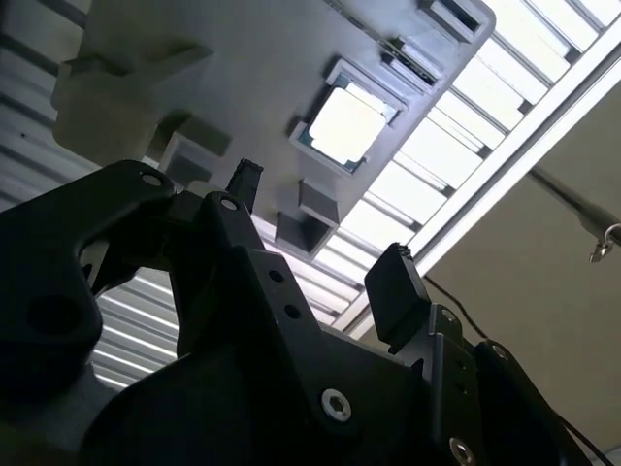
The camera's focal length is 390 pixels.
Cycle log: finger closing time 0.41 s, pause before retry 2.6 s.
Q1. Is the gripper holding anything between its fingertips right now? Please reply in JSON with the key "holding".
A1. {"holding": null}

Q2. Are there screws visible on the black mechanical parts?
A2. Yes, several screw heads are visible on the black parts.

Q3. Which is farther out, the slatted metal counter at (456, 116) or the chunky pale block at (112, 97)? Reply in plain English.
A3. The slatted metal counter is farther.

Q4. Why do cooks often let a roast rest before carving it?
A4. Resting helps the meat hold on to its juices when it is cut.

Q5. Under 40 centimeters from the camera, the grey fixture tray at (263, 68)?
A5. Yes

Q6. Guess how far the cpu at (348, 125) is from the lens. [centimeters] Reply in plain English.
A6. It's 25.8 centimeters away.

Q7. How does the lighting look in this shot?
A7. Uneven, with overexposed bright spots

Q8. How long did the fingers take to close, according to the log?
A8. The fingers took 0.41 s to close.

